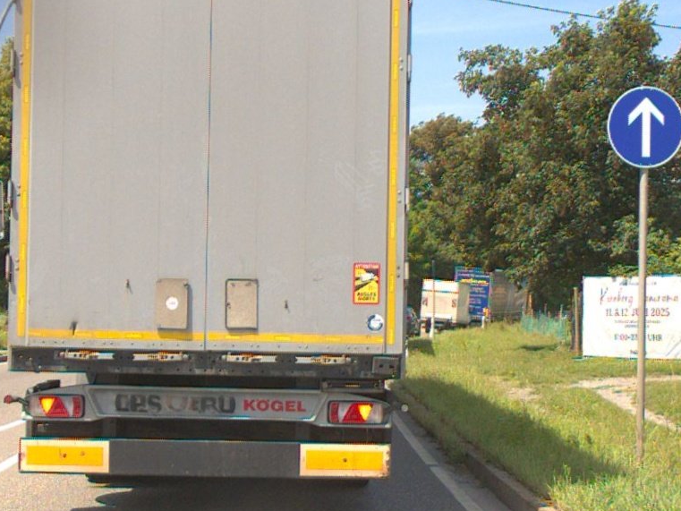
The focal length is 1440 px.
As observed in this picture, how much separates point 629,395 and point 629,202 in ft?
41.4

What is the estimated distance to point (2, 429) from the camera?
16094mm

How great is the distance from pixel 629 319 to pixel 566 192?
434 centimetres

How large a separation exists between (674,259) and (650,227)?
134 inches

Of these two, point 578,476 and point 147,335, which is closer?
point 147,335

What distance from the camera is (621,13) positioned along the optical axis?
3711 cm

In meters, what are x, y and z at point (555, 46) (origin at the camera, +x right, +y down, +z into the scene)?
(5.75, -5.35, 39.22)

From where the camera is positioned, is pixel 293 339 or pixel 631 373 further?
pixel 631 373

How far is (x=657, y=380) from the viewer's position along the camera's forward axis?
83.8 feet

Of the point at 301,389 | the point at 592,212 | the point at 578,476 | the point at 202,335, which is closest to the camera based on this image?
the point at 202,335

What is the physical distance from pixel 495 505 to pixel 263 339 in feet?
9.58

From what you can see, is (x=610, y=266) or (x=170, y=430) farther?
(x=610, y=266)

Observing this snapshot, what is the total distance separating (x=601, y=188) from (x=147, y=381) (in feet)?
87.9

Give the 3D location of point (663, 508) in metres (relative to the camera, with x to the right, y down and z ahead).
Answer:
(1.97, 1.48, 8.91)

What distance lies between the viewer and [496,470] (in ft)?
39.2

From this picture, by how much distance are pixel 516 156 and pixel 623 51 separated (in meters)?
3.93

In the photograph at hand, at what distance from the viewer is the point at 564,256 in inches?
1434

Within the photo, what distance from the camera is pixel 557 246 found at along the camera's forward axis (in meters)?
36.4

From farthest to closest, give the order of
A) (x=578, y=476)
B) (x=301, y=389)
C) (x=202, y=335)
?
1. (x=301, y=389)
2. (x=578, y=476)
3. (x=202, y=335)

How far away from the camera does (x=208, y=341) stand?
9.11m

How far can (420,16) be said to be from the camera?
9.04 meters

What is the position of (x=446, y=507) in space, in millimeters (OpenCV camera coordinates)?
(779, 1785, 10747)

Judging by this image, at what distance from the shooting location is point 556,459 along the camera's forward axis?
38.5ft
